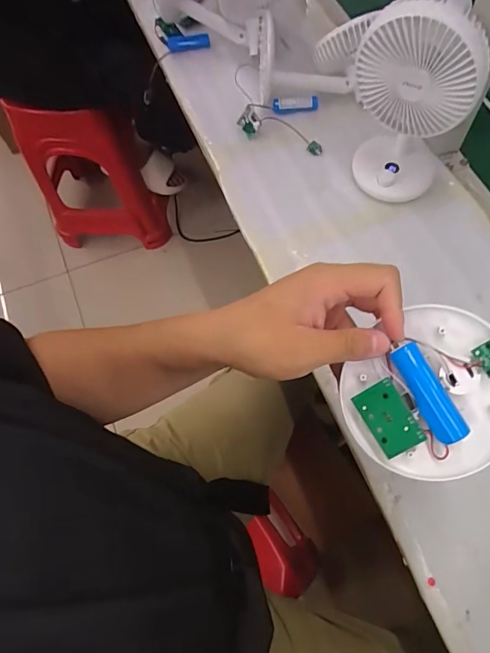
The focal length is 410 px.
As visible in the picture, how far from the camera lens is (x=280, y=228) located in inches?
22.54

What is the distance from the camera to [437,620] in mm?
352

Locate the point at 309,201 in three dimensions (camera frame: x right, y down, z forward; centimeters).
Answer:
(9.2, -16.9, 57.1)

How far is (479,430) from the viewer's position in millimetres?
240

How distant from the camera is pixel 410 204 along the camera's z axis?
55.1 cm

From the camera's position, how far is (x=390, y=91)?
0.44 m

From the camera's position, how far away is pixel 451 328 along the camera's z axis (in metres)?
0.25

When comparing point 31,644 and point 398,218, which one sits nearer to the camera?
point 31,644

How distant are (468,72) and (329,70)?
0.941ft

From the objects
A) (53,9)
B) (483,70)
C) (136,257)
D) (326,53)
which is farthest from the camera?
(136,257)

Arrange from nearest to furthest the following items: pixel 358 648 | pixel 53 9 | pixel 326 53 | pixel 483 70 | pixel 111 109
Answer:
pixel 483 70 < pixel 358 648 < pixel 326 53 < pixel 53 9 < pixel 111 109

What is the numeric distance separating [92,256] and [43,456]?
4.669 ft

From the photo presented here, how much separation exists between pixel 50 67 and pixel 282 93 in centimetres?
75.6

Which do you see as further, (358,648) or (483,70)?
(358,648)

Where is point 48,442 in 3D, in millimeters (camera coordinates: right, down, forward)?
(-109, 67, 245)

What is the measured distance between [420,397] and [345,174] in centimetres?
40.6

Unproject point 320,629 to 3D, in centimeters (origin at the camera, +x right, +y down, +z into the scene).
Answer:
(10.1, 39.9, 51.1)

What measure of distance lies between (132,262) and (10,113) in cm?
54.0

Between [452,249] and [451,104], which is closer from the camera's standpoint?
[451,104]

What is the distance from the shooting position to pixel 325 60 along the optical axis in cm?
60.4

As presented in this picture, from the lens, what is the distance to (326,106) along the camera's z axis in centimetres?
63.7

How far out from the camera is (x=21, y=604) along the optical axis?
0.18 meters

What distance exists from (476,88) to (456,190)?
178 mm
